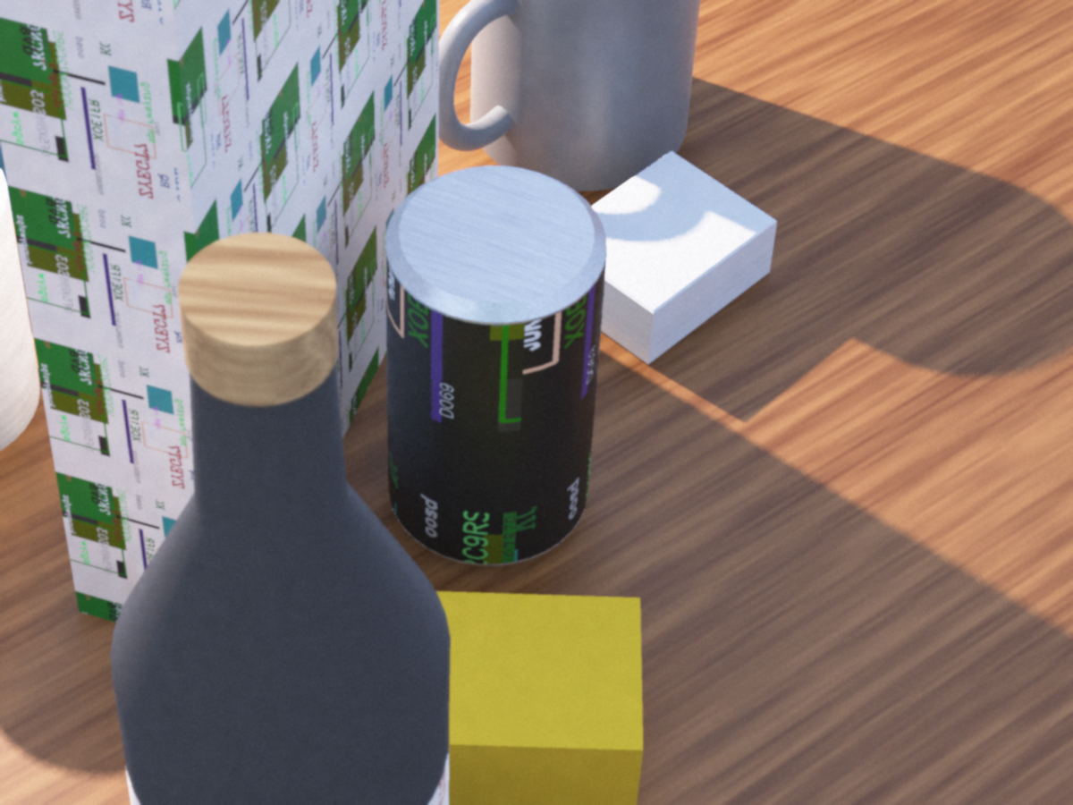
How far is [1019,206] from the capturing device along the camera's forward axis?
0.94 metres

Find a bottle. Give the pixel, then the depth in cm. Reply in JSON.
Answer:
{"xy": [277, 575], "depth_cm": 51.7}

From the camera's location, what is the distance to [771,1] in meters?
1.01

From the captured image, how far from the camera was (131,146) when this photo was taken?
63.4 centimetres

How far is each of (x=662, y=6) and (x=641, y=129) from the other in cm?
5.6

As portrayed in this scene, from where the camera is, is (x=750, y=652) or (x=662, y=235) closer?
(x=750, y=652)

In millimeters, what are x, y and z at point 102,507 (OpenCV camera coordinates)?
(-130, 31, 752)

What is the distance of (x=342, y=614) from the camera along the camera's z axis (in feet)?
1.73

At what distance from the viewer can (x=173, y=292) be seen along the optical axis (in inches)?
26.37

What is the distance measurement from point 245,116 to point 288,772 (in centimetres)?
20.2

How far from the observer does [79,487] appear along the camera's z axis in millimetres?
749

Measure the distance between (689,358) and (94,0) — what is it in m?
0.33

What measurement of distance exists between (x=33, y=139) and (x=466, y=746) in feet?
0.70

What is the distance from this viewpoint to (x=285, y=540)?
512mm

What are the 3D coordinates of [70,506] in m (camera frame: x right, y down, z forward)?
(-0.140, 0.031, 0.757)

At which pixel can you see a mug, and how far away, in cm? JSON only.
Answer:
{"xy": [571, 85], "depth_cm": 89.8}

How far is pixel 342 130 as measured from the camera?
75.6 centimetres

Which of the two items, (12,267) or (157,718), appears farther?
(12,267)

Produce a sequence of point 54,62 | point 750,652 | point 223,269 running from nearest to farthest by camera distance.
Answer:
point 223,269
point 54,62
point 750,652
